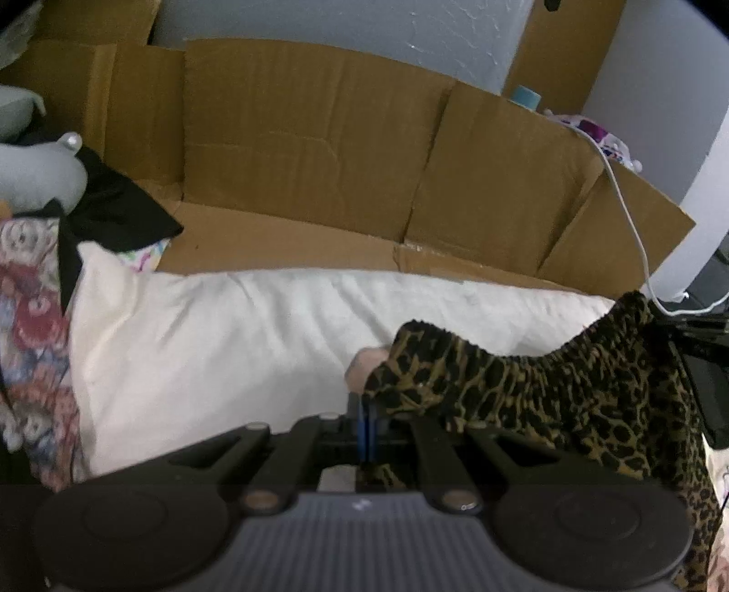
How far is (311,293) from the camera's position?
289mm

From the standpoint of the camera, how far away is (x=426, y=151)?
1.201ft

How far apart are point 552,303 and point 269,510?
1.343ft

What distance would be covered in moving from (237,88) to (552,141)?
1.150 feet

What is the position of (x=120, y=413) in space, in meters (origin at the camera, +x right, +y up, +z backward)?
(-0.170, -0.070, -0.187)

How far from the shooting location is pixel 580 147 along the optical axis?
304 millimetres

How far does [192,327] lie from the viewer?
23.6cm

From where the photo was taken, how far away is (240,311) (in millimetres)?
258

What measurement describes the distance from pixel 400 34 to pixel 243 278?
0.334 m

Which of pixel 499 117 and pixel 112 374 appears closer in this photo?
pixel 112 374

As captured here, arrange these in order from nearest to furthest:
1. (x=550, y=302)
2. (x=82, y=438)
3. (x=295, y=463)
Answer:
1. (x=295, y=463)
2. (x=82, y=438)
3. (x=550, y=302)

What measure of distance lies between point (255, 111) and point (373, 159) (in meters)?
0.145

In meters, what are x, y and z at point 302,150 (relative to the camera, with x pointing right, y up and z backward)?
(-0.063, 0.176, -0.328)

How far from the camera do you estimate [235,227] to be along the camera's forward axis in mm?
356

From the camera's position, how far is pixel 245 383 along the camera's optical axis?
22.2 cm

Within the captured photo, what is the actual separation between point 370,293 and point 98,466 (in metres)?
0.264

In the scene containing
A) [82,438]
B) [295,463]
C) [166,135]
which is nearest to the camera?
[295,463]

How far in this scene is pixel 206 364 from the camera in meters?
0.223

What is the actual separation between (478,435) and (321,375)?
167 mm

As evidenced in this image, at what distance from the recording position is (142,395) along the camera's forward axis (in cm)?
19.6

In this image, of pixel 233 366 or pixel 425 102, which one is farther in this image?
pixel 425 102

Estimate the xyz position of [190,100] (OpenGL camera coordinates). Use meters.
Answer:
(-0.164, 0.206, -0.245)

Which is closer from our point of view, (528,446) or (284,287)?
(528,446)
